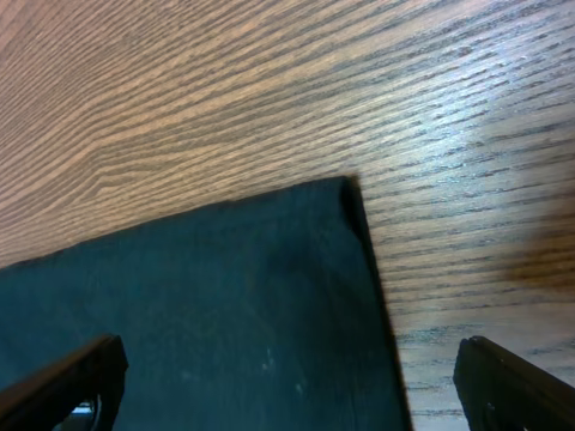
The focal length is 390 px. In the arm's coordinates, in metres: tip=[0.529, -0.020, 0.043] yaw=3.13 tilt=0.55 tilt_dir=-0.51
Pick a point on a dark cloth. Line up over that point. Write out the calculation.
Dark cloth: at (230, 287)
Where the gripper would land: (355, 292)
Error right in the image ≈ -0.054 m
Error up in the image ≈ -0.008 m
Image right, in the arm's axes = (cos(yaw), sin(yaw)) = (cos(3.13), sin(3.13)) = (-1.000, 0.012)
Image up, in the arm's axes = (-sin(yaw), cos(yaw)) = (-0.012, -1.000)
Move = error right · image right + error up · image up = -0.054 · (-1.000, 0.012) + (-0.008) · (-0.012, -1.000) = (0.054, 0.007) m
New position = tip + move = (0.529, -0.020) + (0.054, 0.007) = (0.583, -0.013) m
Distance to move = √(0.054² + 0.007²) = 0.054 m
Already lined up (within 0.02 m)? 0.054 ≥ 0.02, so no
